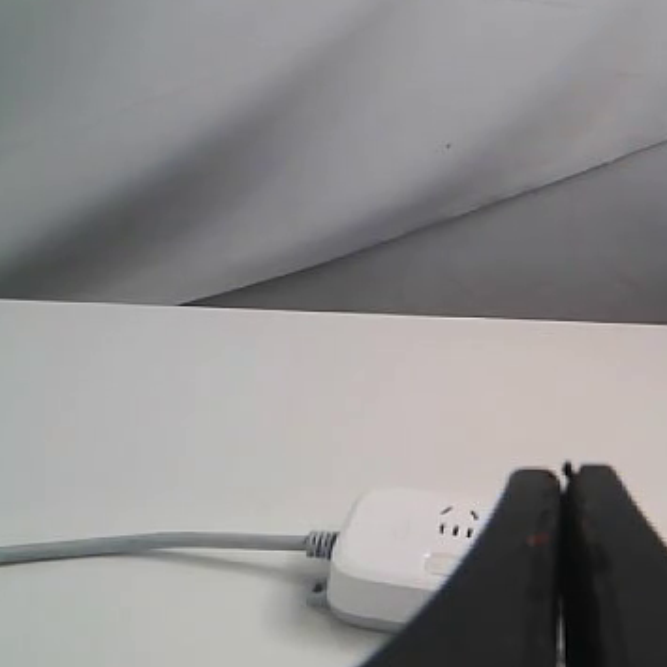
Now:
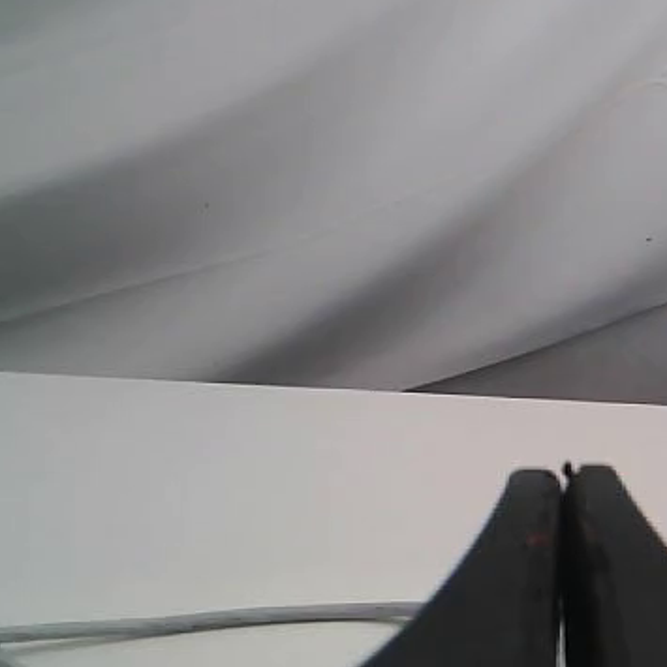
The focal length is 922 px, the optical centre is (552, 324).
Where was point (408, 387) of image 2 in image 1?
[188, 301]
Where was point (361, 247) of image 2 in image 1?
[126, 145]
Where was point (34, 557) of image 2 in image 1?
out of view
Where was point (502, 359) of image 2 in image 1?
[294, 270]
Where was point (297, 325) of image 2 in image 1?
[54, 232]
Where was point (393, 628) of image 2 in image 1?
[157, 560]
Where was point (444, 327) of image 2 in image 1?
[227, 236]
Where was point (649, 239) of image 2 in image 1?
[448, 145]
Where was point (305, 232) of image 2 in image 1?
[56, 126]
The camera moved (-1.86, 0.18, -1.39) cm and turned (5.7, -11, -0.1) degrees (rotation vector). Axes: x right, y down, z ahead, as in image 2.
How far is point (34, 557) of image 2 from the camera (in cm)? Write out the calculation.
In image 1: out of view, so can't triangulate
Depth ≈ 46.5 cm
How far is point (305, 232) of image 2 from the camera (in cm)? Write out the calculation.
In image 1: (56, 126)
Lens distortion: too large to triangulate
Depth ≈ 74.2 cm
